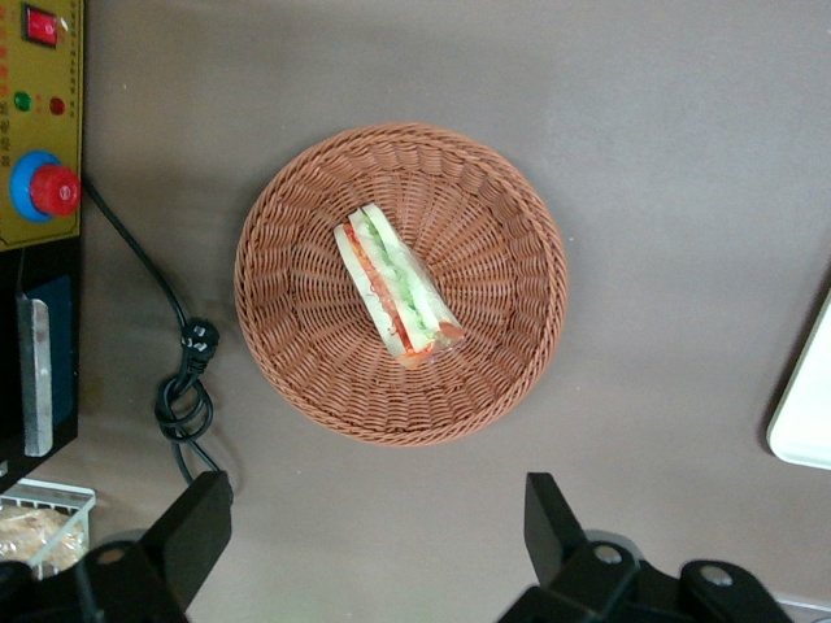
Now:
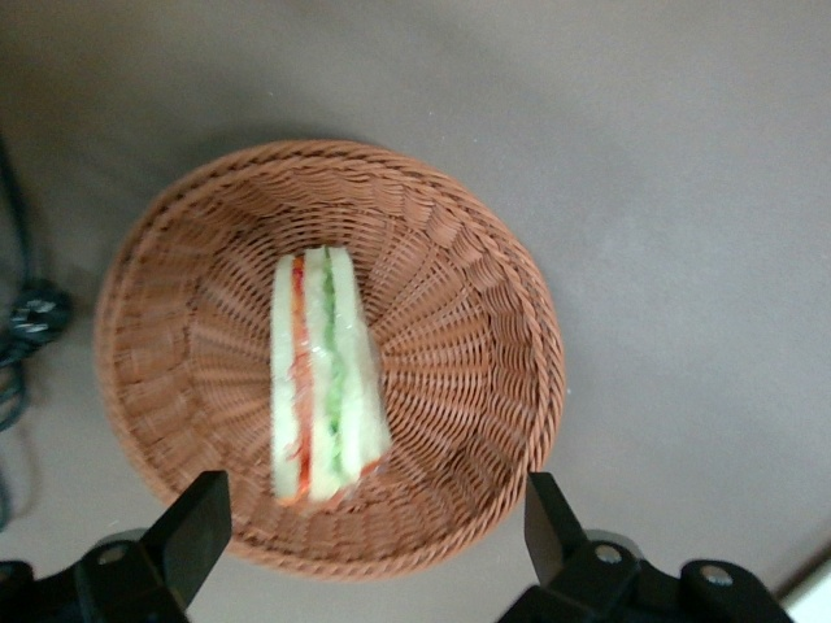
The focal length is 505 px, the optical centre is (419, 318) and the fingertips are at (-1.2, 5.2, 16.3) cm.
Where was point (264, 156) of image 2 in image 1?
[299, 164]
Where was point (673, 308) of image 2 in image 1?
[618, 145]
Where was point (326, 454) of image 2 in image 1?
[413, 322]
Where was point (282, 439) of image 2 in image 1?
[383, 327]
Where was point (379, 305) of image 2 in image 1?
[412, 233]
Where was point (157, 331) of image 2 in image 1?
[277, 315]
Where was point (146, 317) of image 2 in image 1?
[267, 307]
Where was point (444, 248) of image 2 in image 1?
[438, 175]
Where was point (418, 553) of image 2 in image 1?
[510, 391]
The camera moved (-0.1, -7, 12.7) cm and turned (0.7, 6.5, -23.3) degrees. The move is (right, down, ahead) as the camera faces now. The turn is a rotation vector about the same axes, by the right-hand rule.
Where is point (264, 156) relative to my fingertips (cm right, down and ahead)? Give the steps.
Match in image 1: (299, 164)
Lens distortion: small
Without the rotation = (299, 164) rotated by (-0.7, -6.5, 23.3) degrees = (311, 119)
Parallax in x = 311 − 264 = 47 px
Pixels from centre = 311 − 419 = -108 px
Depth = (focal length × move right − pixels from centre × move ahead) / parallax = (505 × (-0.1) − (-108) × 12.7) / 47 = (-50.5 − (-1371.6)) / 47 = 1321.1 / 47 = 28.1 cm
Right of the camera = (x − centre x) × depth / focal length = (264 − 419) × 28.1 / 505 = -8.6 cm
Down from the camera = (y − centre y) × depth / focal length = (156 − 318) × 28.1 / 505 = -9.0 cm
From the fingertips = (right, down, depth) − fingertips = (-8.6, -9.0, 28.1) − (-1.2, 5.2, 16.3) = (-7.4, -14.2, 11.8) cm
Would the fingertips close on that exact spot? no
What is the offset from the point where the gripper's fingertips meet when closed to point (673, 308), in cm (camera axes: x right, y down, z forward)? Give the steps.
Match in image 1: (618, 145)
Lens distortion: small
Without the rotation = (618, 145) rotated by (-0.7, -6.5, 23.3) degrees = (603, 236)
Parallax in y = 236 − 308 = -72 px
Pixels from centre = 236 − 318 = -82 px
Depth = (focal length × move down − pixels from centre × move ahead) / parallax = (505 × (-7) − (-82) × 12.7) / (-72) = (-3535 − (-1041.4)) / (-72) = -2493.6 / (-72) = 34.6 cm
Right of the camera = (x − centre x) × depth / focal length = (673 − 419) × 34.6 / 505 = 17.4 cm
Down from the camera = (y − centre y) × depth / focal length = (308 − 318) × 34.6 / 505 = -0.7 cm
From the fingertips = (right, down, depth) − fingertips = (17.4, -0.7, 34.6) − (-1.2, 5.2, 16.3) = (18.6, -5.9, 18.3) cm
Would the fingertips close on that exact spot? no
